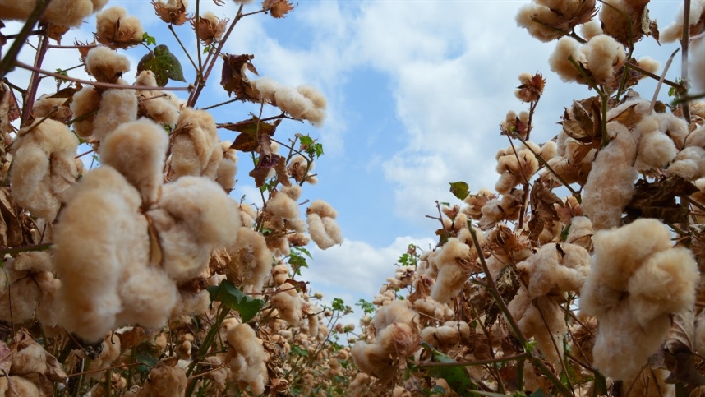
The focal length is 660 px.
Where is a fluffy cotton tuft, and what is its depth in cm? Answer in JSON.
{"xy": [43, 167], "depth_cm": 36.4}
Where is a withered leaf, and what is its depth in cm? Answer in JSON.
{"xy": [660, 200], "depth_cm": 36.2}
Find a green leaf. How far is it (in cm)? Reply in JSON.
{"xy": [235, 300], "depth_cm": 46.6}
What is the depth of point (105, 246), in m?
0.237
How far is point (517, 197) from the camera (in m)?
0.599
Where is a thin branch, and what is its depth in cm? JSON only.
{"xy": [105, 84], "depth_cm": 33.0}
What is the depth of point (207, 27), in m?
0.572
